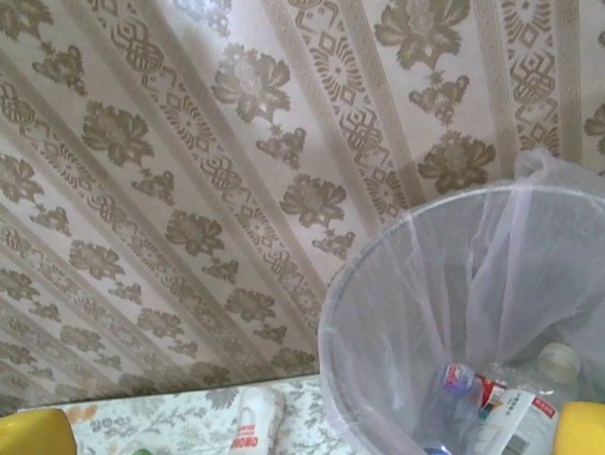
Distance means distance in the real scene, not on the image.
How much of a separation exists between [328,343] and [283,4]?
25.4 cm

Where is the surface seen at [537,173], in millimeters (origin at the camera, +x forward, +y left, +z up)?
(404, -196, 45)

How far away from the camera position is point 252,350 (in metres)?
0.693

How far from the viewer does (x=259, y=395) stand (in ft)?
2.113

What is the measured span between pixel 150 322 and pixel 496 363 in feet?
1.472

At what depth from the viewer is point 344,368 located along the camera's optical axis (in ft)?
1.181

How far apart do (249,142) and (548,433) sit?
0.383 meters

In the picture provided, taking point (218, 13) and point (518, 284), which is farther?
point (518, 284)

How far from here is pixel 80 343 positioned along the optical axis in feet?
2.355

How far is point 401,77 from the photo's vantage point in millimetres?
390

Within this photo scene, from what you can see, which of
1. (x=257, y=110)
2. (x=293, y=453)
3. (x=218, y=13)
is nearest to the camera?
(x=218, y=13)

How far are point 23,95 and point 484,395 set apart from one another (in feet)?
1.810

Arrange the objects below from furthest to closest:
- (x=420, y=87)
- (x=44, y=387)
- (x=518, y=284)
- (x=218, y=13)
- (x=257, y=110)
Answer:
(x=44, y=387)
(x=518, y=284)
(x=257, y=110)
(x=420, y=87)
(x=218, y=13)

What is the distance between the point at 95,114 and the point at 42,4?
0.310 ft

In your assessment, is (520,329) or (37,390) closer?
(520,329)

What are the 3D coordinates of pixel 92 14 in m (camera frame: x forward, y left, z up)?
(0.374, 0.160, 0.162)

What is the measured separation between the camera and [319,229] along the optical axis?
516 millimetres

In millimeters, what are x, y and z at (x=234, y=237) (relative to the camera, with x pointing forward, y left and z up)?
(534, 74, -11)

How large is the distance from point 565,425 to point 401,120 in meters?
0.353

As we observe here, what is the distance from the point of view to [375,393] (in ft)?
1.287

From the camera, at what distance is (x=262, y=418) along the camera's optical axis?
0.623 metres

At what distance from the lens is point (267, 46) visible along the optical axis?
1.249ft

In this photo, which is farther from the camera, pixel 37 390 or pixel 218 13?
pixel 37 390
